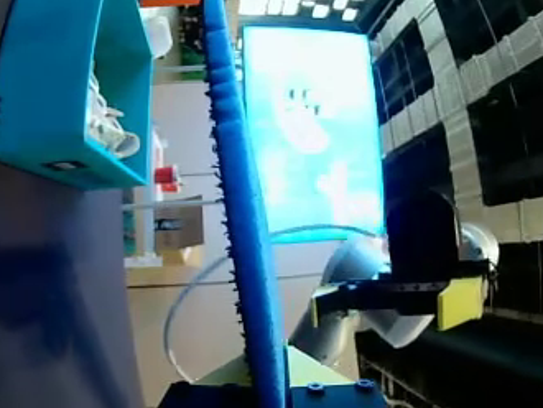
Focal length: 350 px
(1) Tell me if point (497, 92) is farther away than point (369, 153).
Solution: yes
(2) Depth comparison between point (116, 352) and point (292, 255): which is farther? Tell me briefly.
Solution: Point (292, 255), I'd say.
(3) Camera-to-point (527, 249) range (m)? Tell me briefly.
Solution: Somewhere near 3.83 meters.
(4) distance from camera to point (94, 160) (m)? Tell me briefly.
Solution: 0.40 meters or so.
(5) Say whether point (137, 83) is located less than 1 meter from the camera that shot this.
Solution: yes
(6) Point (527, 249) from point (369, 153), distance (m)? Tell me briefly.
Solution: Straight line: 3.85 meters.
